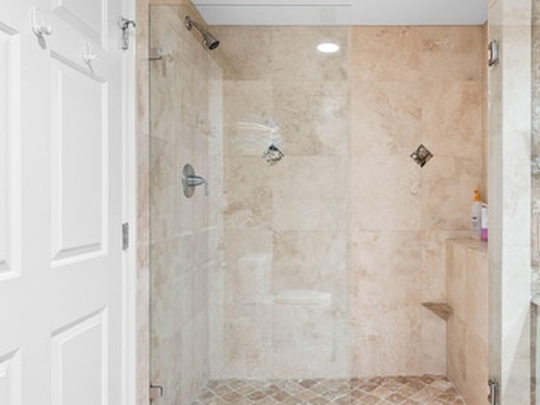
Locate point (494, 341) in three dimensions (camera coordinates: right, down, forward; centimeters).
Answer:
(103, 64, 187)

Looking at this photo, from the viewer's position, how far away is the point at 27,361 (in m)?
1.33

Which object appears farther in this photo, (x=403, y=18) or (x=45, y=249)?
(x=403, y=18)

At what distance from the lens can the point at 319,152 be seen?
212 centimetres

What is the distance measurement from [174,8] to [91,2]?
572 millimetres

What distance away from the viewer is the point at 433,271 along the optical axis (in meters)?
2.87

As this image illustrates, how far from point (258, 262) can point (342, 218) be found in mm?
468

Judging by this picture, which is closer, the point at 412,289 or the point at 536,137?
the point at 536,137

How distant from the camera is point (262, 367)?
218 cm

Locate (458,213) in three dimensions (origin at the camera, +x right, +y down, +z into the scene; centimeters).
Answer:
(130, 8, 285)

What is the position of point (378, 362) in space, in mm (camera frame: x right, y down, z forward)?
(750, 1095, 2917)

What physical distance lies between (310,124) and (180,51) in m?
0.71

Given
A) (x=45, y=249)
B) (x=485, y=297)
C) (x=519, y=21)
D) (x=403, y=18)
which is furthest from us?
(x=403, y=18)

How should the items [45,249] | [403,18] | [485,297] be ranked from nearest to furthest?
[45,249], [485,297], [403,18]

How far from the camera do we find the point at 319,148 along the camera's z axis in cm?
212

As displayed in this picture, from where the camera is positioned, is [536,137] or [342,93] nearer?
[536,137]

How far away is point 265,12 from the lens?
2.07 meters

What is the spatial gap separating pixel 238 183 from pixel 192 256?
428 millimetres

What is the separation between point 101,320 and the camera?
175 cm

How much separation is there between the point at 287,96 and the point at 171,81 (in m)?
0.55

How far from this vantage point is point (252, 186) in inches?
85.3

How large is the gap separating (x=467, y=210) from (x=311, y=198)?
1.35 m

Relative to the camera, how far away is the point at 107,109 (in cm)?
177
